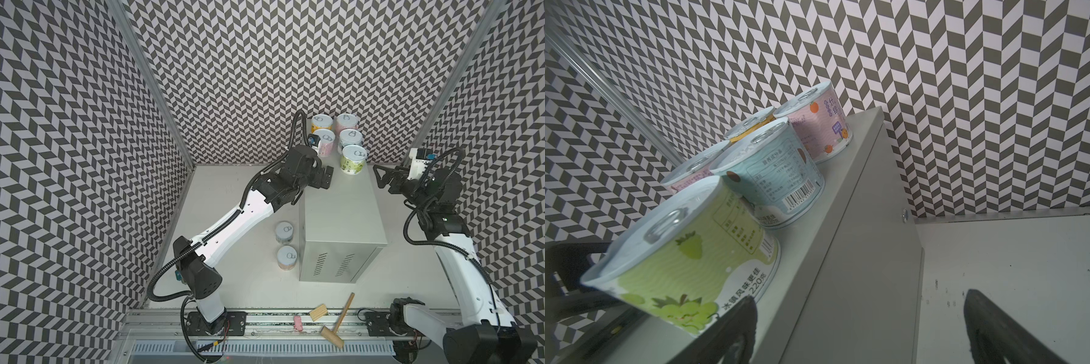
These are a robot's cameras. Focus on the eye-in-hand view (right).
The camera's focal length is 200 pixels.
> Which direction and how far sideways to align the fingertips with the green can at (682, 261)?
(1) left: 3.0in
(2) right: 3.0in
(1)
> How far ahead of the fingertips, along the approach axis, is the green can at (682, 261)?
0.4in
